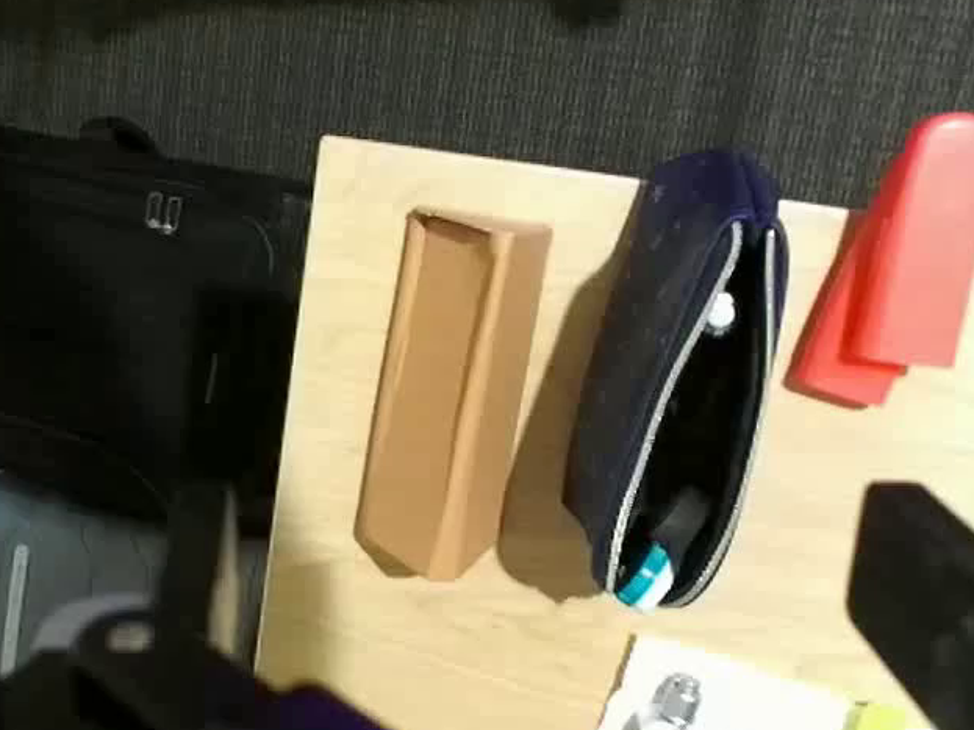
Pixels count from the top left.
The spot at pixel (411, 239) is 22 mm above the tabletop.
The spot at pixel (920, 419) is 0 mm above the tabletop.
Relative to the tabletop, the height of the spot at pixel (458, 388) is 58 mm.
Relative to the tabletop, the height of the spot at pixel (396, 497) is 36 mm.
